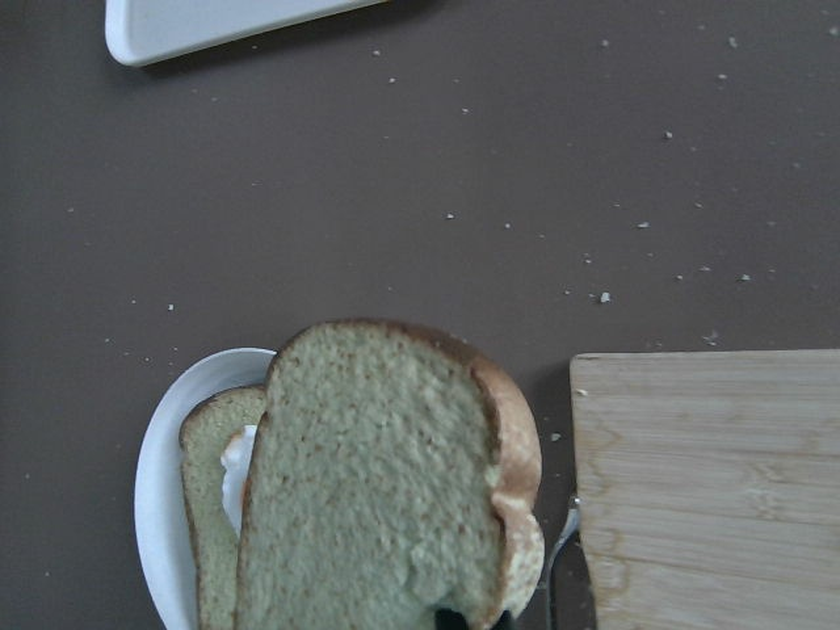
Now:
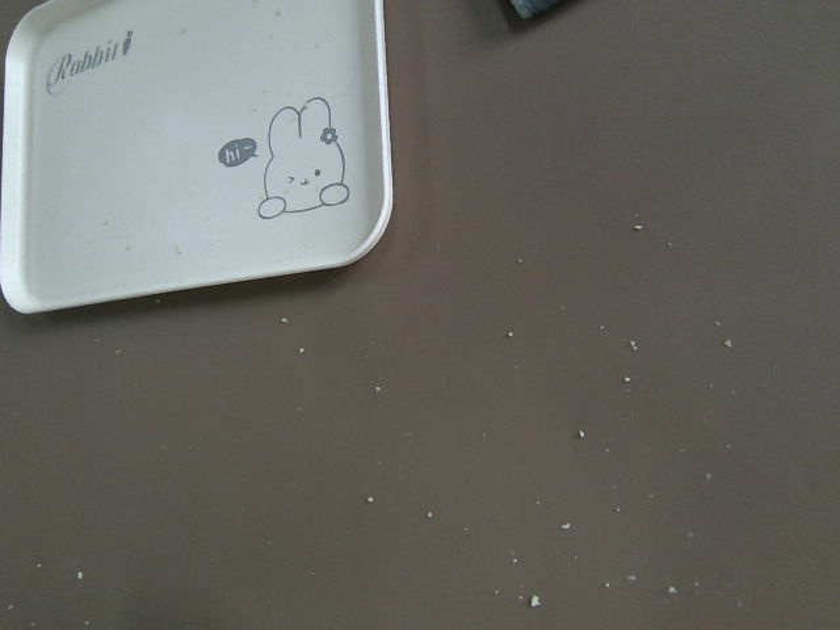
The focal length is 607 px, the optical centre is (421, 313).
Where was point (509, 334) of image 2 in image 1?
[603, 45]
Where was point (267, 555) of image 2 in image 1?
[346, 276]
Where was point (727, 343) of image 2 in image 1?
[836, 31]
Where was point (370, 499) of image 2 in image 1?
[450, 216]
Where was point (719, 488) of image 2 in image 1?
[807, 177]
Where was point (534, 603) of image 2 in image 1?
[604, 299]
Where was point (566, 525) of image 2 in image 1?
[643, 224]
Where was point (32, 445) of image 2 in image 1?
[128, 194]
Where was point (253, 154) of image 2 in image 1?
out of view
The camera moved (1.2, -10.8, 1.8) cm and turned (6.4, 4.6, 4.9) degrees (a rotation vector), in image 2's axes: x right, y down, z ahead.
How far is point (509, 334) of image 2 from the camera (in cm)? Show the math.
Match in image 1: (603, 45)
Lens distortion: small
With the camera's turn undone = (603, 45) rotated by (-6.4, -4.6, -4.9) degrees = (525, 115)
Shift in y = 115 − 334 = -219 px
Pixels from centre = 115 − 313 = -198 px
Depth = (focal length × move down − pixels from centre × move ahead) ÷ shift = (607 × (-10.8) − (-198) × 1.8) ÷ (-219) = (-6555.6 − (-356.4)) ÷ (-219) = -6199.2 ÷ (-219) = 28.3 cm
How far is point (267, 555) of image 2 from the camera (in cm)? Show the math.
Match in image 1: (346, 276)
Lens distortion: small
With the camera's turn undone = (346, 276) rotated by (-6.4, -4.6, -4.9) degrees = (296, 353)
Shift in y = 353 − 555 = -202 px
Pixels from centre = 353 − 313 = 40 px
Depth = (focal length × move down − pixels from centre × move ahead) ÷ shift = (607 × (-10.8) − 40 × 1.8) ÷ (-202) = (-6555.6 − 72) ÷ (-202) = -6627.6 ÷ (-202) = 32.8 cm
